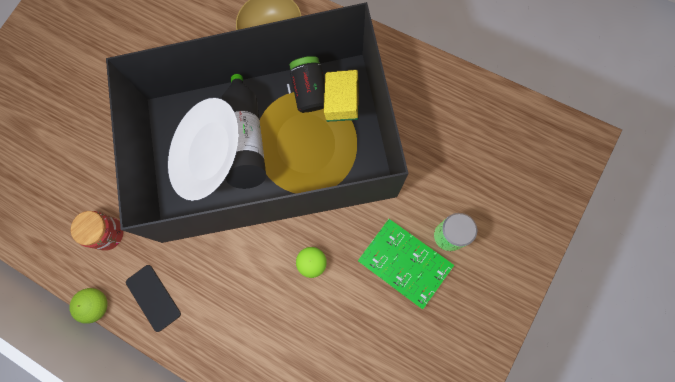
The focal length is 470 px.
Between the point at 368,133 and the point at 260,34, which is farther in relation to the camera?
the point at 368,133

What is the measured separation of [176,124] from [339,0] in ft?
4.12

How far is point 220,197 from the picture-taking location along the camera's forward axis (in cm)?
116.6

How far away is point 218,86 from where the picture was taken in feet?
4.06

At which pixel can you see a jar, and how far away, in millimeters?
[308,84], 1078 millimeters

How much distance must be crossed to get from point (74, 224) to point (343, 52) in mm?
787

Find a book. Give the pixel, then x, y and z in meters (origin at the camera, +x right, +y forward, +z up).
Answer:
[406,263], at (0.161, 1.109, -0.171)

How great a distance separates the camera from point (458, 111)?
1209 mm

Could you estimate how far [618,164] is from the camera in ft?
6.42

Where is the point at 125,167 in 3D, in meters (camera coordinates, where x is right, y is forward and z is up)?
(-0.471, 1.004, 0.052)

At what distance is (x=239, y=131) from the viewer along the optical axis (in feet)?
3.34

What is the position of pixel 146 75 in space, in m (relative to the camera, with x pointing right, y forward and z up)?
(-0.470, 1.118, 0.285)

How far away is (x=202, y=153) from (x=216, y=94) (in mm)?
258

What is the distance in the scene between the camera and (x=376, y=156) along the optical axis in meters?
1.18

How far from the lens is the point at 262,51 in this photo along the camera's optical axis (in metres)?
1.13

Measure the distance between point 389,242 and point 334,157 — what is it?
9.89 inches

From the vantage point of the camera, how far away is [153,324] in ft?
3.58

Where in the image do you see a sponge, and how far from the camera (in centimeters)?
[341, 96], 105.5 centimeters

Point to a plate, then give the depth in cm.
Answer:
(203, 149), 104.3 cm
